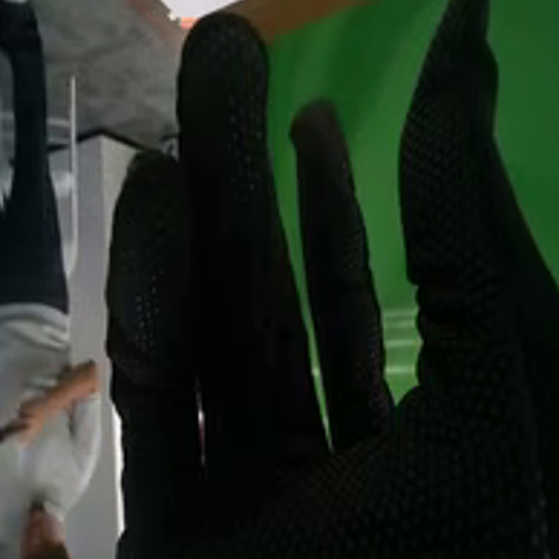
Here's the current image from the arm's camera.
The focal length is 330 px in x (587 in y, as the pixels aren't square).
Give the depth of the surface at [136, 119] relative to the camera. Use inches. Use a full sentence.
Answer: Measured from the camera, the surface at [136, 119] is 102.2 in away.
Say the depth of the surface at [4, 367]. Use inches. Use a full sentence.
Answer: The surface at [4, 367] is at a depth of 50.5 in.
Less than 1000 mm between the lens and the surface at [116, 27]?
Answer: No.
